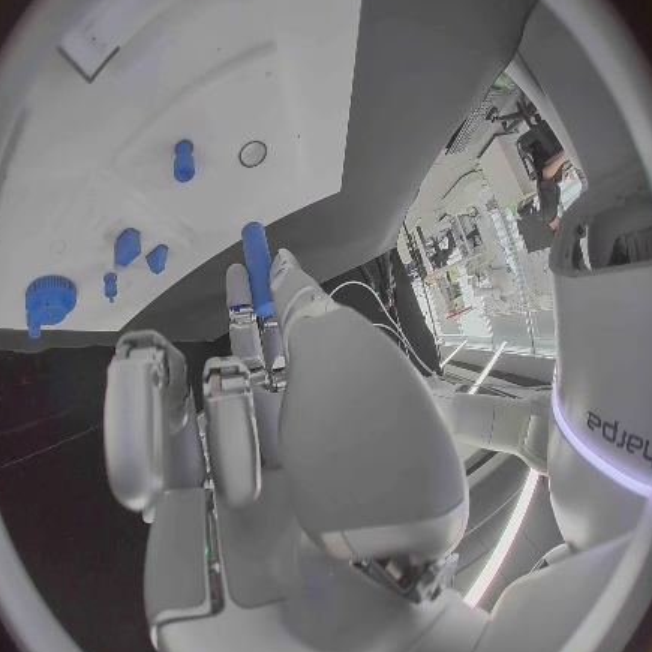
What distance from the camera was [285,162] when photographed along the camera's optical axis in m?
0.155

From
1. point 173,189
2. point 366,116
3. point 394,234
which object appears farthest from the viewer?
point 394,234

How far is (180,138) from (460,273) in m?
4.026

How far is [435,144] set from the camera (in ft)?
0.688

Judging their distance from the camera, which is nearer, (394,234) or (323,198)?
(323,198)

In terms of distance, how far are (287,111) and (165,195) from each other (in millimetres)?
102

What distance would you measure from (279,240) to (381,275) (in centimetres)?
55.9

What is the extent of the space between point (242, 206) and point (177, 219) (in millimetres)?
63

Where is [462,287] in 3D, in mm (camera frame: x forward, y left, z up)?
(3213, -2496, 587)

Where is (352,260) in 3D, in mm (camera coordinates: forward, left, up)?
(562, -77, 150)

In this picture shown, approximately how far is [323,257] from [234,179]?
30.7cm

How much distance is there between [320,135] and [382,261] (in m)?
0.615

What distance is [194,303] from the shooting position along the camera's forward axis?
325 mm

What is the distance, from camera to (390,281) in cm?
73.1

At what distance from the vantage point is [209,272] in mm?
261

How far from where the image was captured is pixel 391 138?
18.1cm

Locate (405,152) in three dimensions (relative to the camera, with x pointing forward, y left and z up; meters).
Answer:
(0.209, -0.100, 0.175)

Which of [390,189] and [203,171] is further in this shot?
[390,189]

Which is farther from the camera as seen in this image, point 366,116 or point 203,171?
point 366,116

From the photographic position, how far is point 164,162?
90mm

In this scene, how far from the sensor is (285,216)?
0.778 ft

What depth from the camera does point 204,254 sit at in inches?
8.44

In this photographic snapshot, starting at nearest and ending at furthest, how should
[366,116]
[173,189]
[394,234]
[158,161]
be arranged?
[158,161] → [173,189] → [366,116] → [394,234]
